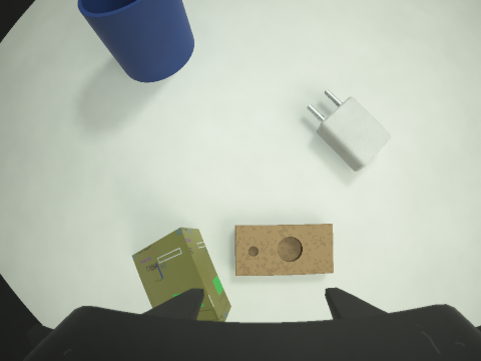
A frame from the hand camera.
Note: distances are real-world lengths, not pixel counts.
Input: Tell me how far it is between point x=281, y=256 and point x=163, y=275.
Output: 7.7 centimeters.
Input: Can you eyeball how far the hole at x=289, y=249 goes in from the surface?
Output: 0.8 centimeters.
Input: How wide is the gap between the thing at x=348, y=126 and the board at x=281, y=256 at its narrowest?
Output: 4.2 centimeters.
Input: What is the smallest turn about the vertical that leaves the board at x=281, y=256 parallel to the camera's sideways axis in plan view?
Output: 0 degrees.
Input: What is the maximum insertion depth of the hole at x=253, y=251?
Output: 0.5 centimeters.
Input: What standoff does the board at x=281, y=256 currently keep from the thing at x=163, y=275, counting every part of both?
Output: 1.3 centimeters.
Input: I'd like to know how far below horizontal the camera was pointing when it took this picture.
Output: 78 degrees.
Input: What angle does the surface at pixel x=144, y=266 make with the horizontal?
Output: 39 degrees.
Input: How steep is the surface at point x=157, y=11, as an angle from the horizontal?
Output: 90 degrees.
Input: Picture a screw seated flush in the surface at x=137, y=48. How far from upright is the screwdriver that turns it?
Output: 90 degrees.
